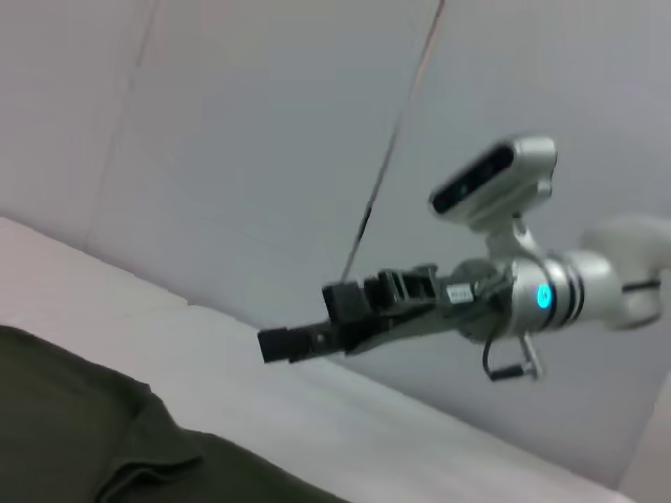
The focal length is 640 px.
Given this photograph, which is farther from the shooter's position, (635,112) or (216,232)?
(216,232)

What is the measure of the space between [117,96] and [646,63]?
680 millimetres

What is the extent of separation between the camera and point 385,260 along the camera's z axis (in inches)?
31.91

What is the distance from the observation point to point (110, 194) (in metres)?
0.923

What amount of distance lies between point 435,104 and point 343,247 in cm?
21.2

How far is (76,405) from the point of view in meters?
0.466

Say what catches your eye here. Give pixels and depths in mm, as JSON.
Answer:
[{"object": "cloth", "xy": [63, 420], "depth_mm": 439}]

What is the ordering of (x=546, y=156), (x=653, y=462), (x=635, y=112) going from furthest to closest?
(x=653, y=462), (x=635, y=112), (x=546, y=156)

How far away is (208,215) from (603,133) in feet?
1.664

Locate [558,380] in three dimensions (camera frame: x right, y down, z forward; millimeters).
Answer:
(267, 146, 748)

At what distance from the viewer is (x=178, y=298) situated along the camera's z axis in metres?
0.855

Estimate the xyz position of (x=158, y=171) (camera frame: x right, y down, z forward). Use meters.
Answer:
(-0.238, -0.119, 0.900)

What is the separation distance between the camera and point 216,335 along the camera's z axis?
74.7 centimetres

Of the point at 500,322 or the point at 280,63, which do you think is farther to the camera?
the point at 280,63

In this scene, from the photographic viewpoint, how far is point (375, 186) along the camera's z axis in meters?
0.811

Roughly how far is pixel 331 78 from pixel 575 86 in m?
0.292

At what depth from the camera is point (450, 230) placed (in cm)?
78.5

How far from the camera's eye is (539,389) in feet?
2.473
